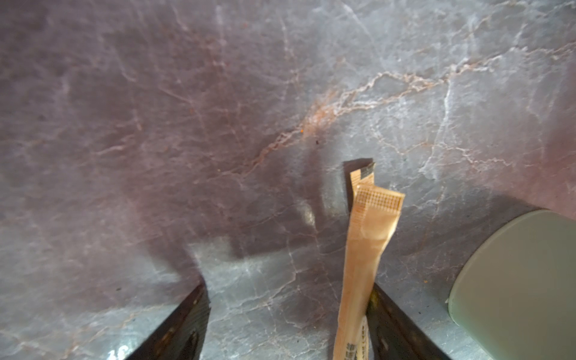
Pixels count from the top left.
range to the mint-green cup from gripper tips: 12.9 cm
